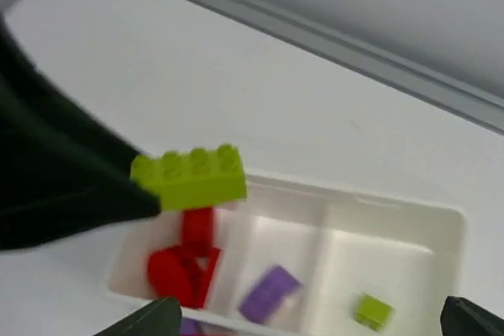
Moving straight from the camera at a steady speed, which of the green lego at (203, 178) or the purple lego at (276, 285) would be reached later? Answer: the purple lego
With two side-by-side cameras at this spot, which would have the bigger pixel offset between views: the green lego at (203, 178) or the purple lego at (276, 285)? Answer: the green lego
Which of the purple lego at (276, 285) or the green lego at (203, 178) sits with a smaller gap to the image's lower border? Answer: the purple lego
